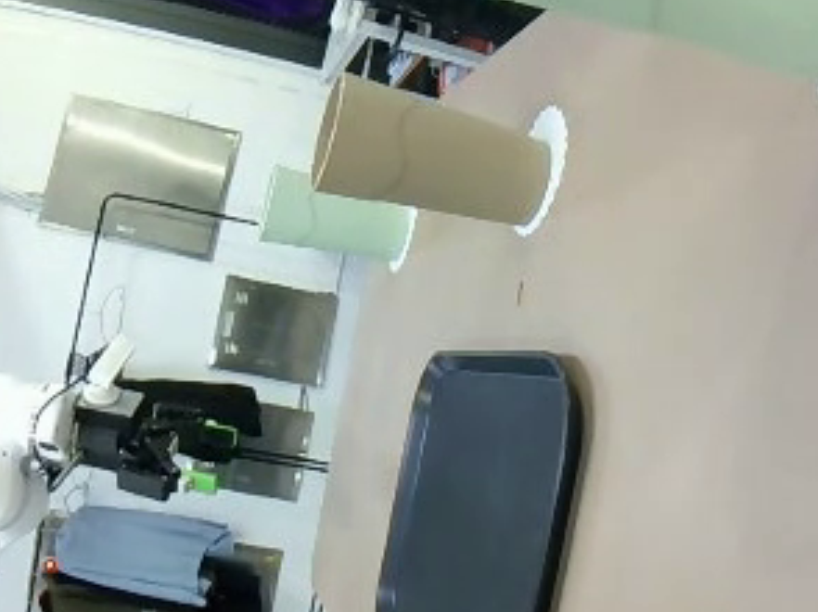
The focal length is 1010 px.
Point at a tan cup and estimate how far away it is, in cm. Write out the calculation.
Pixel: (390, 146)
Opposite edges: (421, 207), (446, 107)
Apparent size = √((446 − 421)² + (207 − 107)²) = 103 px
Real size ≈ 7.1 cm
Distance = focal length × real size / apparent size = 1010 × 7.1 / 103 = 69.6 cm
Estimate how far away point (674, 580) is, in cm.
44.2
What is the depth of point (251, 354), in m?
4.413
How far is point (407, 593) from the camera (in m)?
0.820
